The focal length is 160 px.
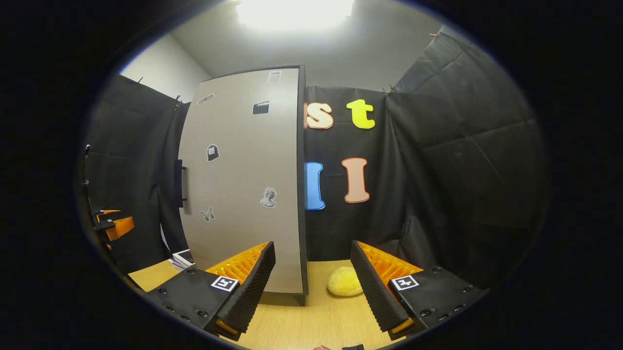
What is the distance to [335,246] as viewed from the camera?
0.857 m

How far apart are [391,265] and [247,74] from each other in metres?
0.580

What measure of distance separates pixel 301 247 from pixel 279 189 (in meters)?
0.176

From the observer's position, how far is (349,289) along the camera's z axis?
404mm

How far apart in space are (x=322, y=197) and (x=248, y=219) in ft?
1.889

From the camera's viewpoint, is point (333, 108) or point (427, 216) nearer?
point (427, 216)

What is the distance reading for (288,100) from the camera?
1.178ft

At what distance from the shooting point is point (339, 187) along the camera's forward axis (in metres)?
0.890

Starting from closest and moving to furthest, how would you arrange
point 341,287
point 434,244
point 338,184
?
point 341,287 → point 434,244 → point 338,184

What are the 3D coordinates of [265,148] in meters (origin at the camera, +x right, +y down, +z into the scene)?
(-0.109, -0.080, 0.350)

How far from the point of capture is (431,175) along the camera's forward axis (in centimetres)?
58.9

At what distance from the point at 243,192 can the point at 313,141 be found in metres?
0.656

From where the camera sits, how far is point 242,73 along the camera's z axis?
1.140 ft

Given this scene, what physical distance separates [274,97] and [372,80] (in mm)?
1154

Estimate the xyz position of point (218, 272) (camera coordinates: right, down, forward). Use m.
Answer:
(-0.066, 0.076, 0.075)

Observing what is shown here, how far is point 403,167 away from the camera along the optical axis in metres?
0.824

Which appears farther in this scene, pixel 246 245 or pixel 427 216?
pixel 427 216

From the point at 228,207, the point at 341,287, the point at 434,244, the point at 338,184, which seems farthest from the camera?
the point at 338,184

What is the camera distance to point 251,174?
1.135 feet

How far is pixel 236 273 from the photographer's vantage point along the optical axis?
0.081 metres

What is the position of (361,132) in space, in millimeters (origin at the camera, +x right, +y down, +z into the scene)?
(328, -344, 939)

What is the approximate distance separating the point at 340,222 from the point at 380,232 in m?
0.268

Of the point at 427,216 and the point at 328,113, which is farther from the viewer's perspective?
the point at 328,113
